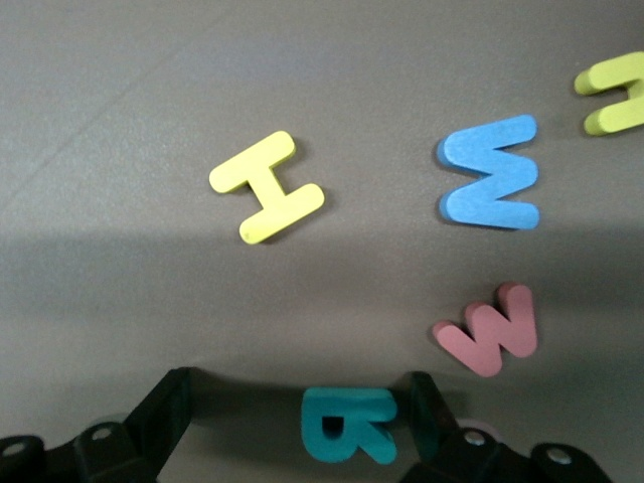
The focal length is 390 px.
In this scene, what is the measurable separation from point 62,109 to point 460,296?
0.156 meters

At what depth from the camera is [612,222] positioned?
13.6cm

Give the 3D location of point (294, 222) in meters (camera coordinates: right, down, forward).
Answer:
(-0.011, -0.008, 0.138)

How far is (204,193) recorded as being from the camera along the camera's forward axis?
0.138 m

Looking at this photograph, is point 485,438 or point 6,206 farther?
point 6,206

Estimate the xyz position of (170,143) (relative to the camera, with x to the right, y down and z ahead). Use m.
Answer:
(-0.055, -0.036, 0.137)

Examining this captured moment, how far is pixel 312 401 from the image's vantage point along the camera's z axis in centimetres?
13.6

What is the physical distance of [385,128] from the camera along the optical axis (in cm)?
13.6

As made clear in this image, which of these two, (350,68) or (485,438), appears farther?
(350,68)

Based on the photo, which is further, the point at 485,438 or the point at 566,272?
the point at 566,272

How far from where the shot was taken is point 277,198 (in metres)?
0.131

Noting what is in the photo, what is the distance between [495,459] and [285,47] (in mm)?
140

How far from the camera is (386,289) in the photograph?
0.458 ft

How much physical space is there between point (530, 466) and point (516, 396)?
1.80 inches

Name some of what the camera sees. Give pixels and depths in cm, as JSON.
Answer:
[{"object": "teal letter", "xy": [347, 423], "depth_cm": 13.5}, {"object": "bench", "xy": [121, 100], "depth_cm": 13.6}]

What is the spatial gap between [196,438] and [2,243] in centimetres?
10.1

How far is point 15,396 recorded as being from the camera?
0.145 metres

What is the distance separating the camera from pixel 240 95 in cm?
13.6
